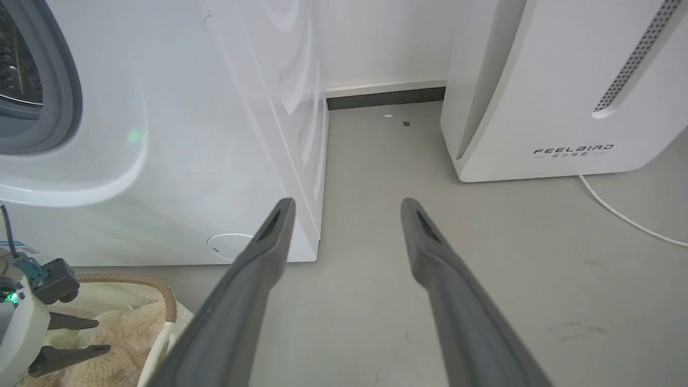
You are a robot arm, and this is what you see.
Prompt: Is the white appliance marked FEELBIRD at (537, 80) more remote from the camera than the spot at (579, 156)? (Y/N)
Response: N

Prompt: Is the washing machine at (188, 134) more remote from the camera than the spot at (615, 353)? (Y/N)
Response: N

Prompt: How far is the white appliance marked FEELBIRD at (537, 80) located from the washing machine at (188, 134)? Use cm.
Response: 45.1 centimeters

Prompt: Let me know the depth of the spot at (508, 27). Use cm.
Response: 35.5 centimeters

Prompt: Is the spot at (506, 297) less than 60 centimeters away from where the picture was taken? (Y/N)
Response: Y

